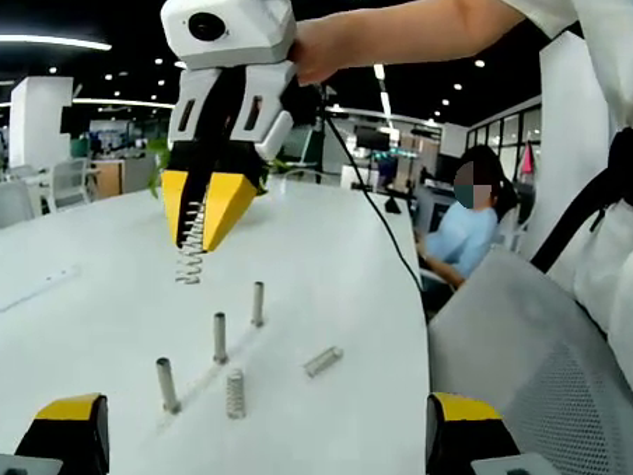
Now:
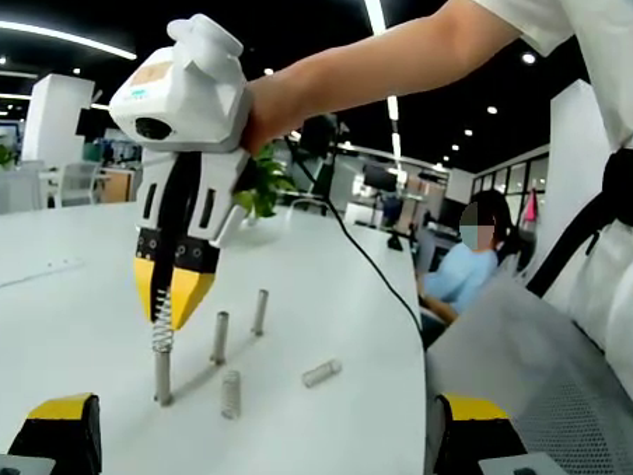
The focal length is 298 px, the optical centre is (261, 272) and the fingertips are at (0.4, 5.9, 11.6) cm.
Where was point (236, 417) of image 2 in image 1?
[241, 416]
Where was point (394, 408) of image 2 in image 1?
[397, 392]
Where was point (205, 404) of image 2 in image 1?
[210, 406]
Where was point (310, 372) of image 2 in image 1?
[311, 361]
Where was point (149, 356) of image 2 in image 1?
[152, 368]
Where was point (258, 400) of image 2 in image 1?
[262, 394]
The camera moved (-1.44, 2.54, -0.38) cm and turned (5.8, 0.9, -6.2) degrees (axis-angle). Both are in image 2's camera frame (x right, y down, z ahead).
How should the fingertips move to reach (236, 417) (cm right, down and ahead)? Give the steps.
Same point in image 1: (241, 416)
Lens distortion: large, but it mostly cancels out here
With the camera's turn undone = (241, 416) rotated by (-5.8, -0.9, 6.2) degrees = (217, 452)
Parallax in y = 452 − 417 = 35 px
Pixels from centre = 452 − 272 = 180 px
Depth = (focal length × move down − pixels from centre × move ahead) / parallax = (298 × 2.54 − 180 × (-0.38)) / 35 = (756.92 − (-68.4)) / 35 = 825.32 / 35 = 23.6 cm
Right of the camera ≈ -2.2 cm
Down from the camera ≈ 12.7 cm
From the fingertips = (right, down, depth) − fingertips = (-2.2, 12.7, 23.6) − (0.4, 5.9, 11.6) = (-2.6, 6.8, 12.0) cm
Would closing now pinch that exact spot? no
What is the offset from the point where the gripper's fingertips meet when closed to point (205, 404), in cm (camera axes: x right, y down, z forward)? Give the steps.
Same point in image 1: (210, 406)
Lens distortion: small
With the camera's turn undone = (210, 406) rotated by (-5.8, -0.9, 6.2) degrees = (186, 438)
Parallax in y = 438 − 404 = 34 px
Pixels from centre = 438 − 272 = 166 px
Depth = (focal length × move down − pixels from centre × move ahead) / parallax = (298 × 2.54 − 166 × (-0.38)) / 34 = (756.92 − (-63.08)) / 34 = 820 / 34 = 24.1 cm
Right of the camera ≈ -5.0 cm
Down from the camera ≈ 11.7 cm
From the fingertips = (right, down, depth) − fingertips = (-5.0, 11.7, 24.1) − (0.4, 5.9, 11.6) = (-5.4, 5.8, 12.5) cm
Would closing now pinch that exact spot? no
